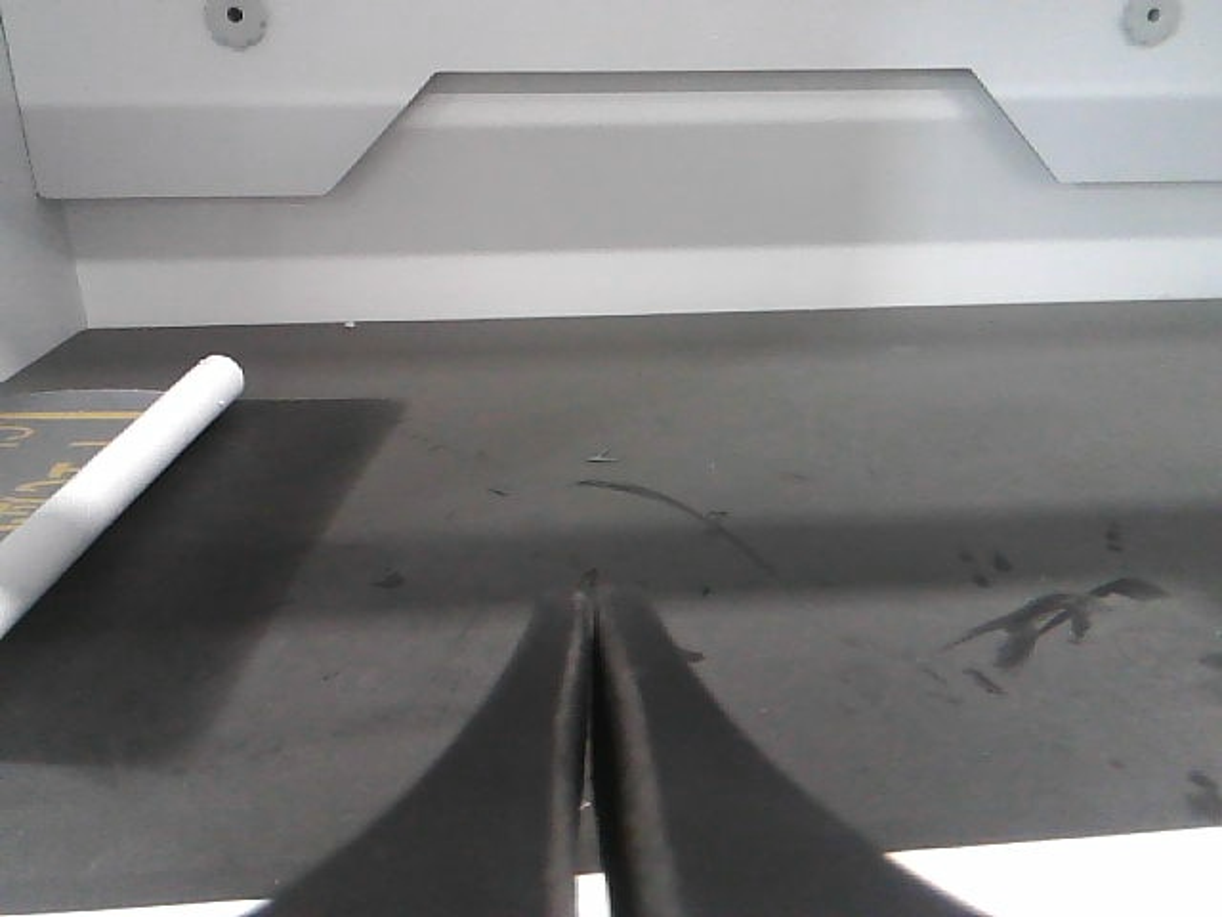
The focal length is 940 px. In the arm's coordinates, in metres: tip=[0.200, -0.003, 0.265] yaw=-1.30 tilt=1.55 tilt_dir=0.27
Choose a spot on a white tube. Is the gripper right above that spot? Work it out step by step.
White tube: pixel (48, 543)
Where the gripper would land: below the picture
Error right in the picture ≈ -0.261 m
Error up in the picture ≈ 0.314 m
Picture right, in the arm's axes = (cos(yaw), sin(yaw)) = (cos(-1.30), sin(-1.30)) = (0.267, -0.964)
Picture up, in the arm's axes = (-sin(yaw), cos(yaw)) = (0.964, 0.267)
Move = error right × picture right + error up × picture up = -0.261 × (0.267, -0.964) + 0.314 × (0.964, 0.267) = (0.233, 0.335) m
Target = tip + move = (0.200, -0.003) + (0.233, 0.335) = (0.433, 0.332) m
Distance to move = √(0.233² + 0.335²) = 0.408 m
Lined up (within 0.02 m)? 0.408 ≥ 0.02, so no
